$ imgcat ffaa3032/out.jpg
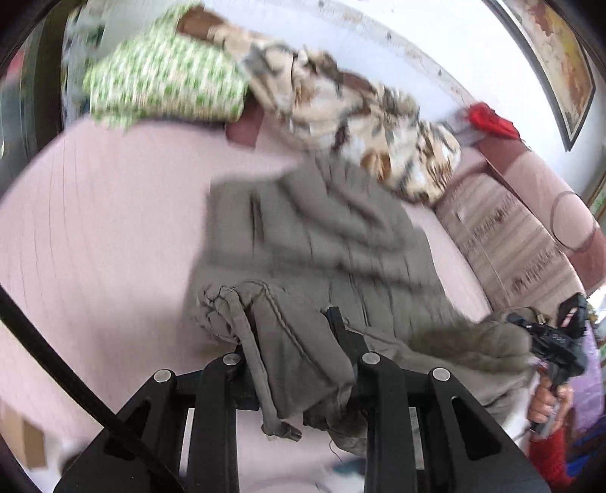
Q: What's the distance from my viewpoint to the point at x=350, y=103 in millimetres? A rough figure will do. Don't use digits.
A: six hundred nineteen millimetres
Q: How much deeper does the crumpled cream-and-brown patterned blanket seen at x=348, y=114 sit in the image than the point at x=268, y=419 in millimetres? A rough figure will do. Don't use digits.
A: five hundred fifty millimetres
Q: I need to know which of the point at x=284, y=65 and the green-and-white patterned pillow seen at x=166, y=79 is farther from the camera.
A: the point at x=284, y=65
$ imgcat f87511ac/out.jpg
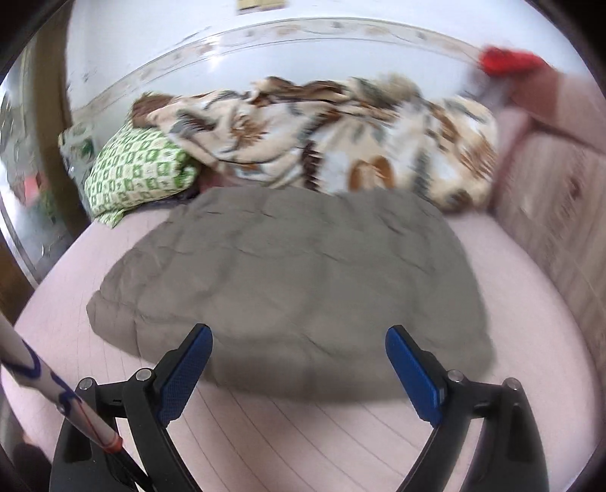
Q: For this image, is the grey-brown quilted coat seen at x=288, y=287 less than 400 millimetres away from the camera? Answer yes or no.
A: yes
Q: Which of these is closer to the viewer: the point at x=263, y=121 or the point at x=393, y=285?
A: the point at x=393, y=285
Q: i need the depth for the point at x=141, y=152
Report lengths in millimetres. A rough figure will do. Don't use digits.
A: four hundred sixty-seven millimetres
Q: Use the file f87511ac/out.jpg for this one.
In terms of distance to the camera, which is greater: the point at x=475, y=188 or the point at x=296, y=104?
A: the point at x=296, y=104
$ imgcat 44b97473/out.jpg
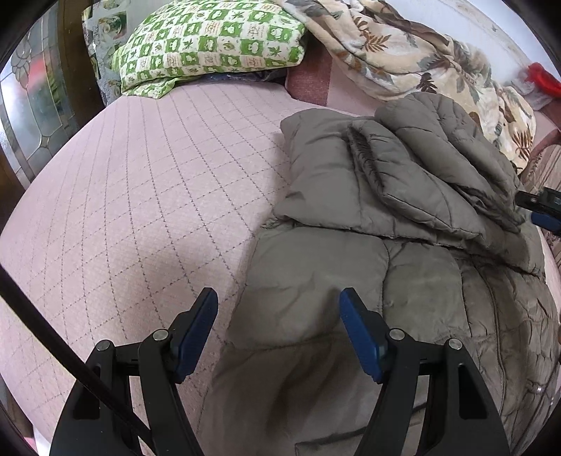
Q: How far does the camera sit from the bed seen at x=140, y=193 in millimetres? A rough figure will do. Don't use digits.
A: two hundred seven millimetres
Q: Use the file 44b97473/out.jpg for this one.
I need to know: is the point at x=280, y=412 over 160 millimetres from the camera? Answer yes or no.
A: no
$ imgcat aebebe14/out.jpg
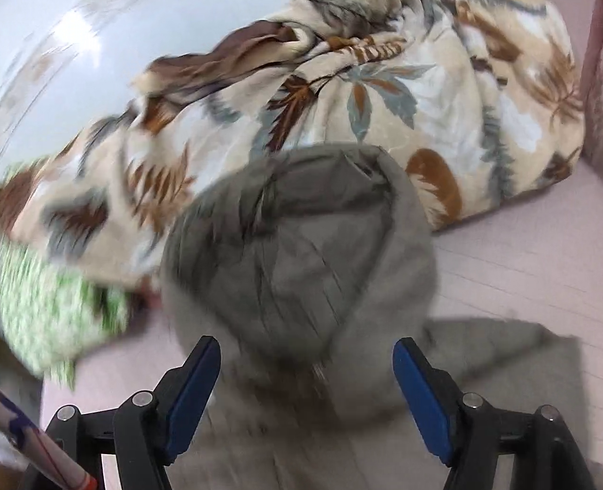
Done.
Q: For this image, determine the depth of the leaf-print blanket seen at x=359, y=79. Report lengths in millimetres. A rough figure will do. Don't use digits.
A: three hundred nineteen millimetres
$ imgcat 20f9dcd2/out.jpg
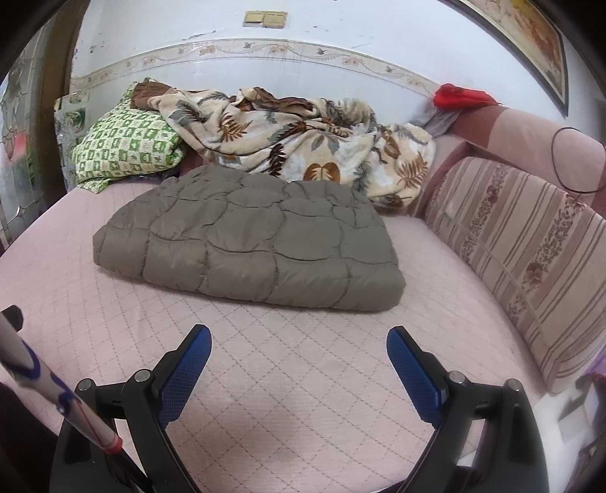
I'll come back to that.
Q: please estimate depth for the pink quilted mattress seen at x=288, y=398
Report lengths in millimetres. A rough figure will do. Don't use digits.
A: two hundred thirty-one millimetres
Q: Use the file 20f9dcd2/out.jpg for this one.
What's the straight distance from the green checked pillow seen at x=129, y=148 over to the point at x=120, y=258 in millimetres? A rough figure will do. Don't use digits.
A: four hundred seventy-five millimetres
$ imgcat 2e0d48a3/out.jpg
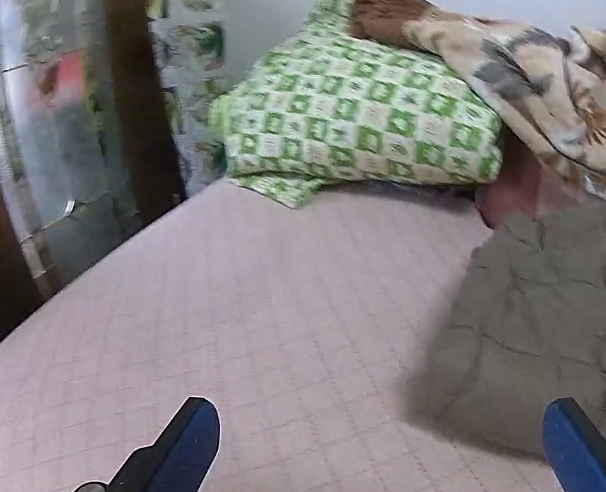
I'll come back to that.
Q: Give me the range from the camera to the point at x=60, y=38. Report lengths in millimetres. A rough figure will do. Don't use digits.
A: eight hundred fourteen millimetres
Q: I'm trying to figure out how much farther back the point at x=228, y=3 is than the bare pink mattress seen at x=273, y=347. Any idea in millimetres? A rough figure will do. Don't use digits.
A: six hundred twenty millimetres
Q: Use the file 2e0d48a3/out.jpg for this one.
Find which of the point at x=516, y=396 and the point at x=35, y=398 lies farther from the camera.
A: the point at x=35, y=398
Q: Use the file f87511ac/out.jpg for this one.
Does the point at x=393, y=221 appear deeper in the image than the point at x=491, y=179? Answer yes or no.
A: no
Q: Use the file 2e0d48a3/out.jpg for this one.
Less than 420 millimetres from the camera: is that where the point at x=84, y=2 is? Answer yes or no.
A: no
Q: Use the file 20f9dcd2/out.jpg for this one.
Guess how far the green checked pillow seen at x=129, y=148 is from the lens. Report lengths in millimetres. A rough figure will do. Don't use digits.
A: five hundred eight millimetres
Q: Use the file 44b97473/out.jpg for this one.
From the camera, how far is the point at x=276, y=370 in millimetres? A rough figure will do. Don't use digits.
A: ninety-nine millimetres
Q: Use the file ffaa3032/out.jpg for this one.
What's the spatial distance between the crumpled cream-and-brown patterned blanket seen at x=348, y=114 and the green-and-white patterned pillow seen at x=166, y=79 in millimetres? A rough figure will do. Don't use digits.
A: five hundred thirty-six millimetres
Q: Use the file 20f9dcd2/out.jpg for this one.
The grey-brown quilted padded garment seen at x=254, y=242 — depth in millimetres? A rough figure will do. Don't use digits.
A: three hundred twenty-three millimetres
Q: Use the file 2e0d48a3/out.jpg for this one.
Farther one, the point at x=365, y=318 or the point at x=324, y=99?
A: the point at x=324, y=99
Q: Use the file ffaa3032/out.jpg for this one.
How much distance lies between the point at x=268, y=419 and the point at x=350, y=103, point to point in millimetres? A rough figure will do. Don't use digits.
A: seven hundred eighty-seven millimetres
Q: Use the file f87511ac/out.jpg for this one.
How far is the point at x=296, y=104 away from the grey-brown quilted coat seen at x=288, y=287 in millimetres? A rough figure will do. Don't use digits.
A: five hundred twenty-seven millimetres
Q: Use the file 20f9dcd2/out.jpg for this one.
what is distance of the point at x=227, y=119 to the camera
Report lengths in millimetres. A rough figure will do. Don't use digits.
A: six hundred thirteen millimetres
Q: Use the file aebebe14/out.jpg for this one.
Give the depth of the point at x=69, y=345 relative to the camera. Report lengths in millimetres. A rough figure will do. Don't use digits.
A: three hundred sixty-nine millimetres
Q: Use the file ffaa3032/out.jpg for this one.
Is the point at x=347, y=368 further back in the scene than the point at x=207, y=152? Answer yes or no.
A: no
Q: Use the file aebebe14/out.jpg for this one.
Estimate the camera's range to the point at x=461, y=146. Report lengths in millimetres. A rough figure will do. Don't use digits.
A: two hundred eighty-seven millimetres
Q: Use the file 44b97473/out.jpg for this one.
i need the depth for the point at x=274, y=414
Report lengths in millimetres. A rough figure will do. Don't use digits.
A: eighty-three millimetres
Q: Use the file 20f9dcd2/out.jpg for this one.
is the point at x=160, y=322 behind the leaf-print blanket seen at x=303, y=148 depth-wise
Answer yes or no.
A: no
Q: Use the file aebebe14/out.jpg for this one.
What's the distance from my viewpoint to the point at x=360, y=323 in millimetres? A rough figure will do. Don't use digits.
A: two hundred sixty-two millimetres
